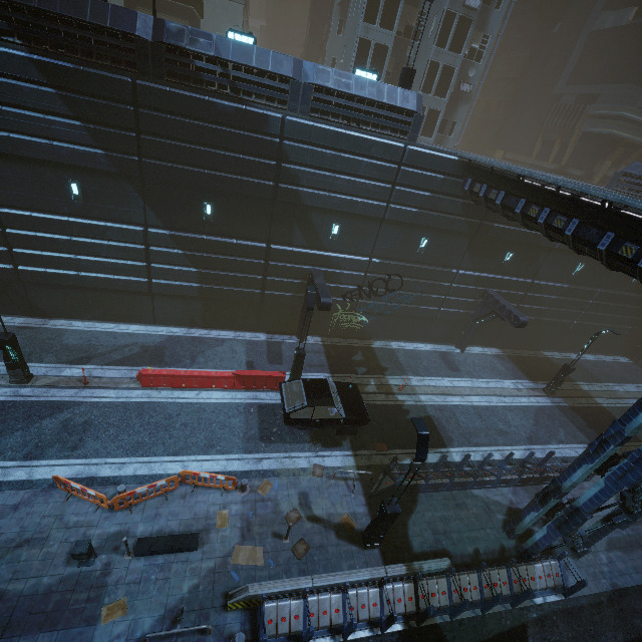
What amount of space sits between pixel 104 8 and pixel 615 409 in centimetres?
3446

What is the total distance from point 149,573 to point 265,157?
16.4 m

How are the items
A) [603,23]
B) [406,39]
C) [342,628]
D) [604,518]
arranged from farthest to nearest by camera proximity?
[603,23] > [406,39] > [604,518] > [342,628]

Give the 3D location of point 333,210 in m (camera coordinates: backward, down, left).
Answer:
(-16.83, -5.81, -0.66)

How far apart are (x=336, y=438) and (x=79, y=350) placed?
44.6 ft

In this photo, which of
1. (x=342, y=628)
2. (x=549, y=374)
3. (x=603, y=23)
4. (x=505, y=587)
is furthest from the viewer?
(x=603, y=23)

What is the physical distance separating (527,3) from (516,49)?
175 inches

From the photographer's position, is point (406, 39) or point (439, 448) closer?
point (439, 448)

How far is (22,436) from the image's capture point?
1213 centimetres

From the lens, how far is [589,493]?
32.9ft

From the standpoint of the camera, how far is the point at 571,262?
21781 millimetres

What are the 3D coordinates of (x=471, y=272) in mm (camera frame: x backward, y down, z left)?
(-20688, -3135, -9730)

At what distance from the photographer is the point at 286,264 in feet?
59.4

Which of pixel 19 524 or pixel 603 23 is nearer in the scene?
pixel 19 524

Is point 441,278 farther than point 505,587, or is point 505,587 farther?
point 441,278

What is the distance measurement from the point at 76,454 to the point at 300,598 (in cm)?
945

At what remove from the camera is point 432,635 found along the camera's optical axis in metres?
10.1

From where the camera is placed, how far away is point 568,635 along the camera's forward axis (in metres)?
11.2

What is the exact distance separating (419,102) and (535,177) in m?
7.04

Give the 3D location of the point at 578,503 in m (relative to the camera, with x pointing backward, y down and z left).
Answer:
(-10.33, 5.86, -8.28)

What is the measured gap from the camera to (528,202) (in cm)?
1312

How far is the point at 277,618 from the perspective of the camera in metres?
8.95

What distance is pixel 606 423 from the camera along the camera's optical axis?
2022 centimetres
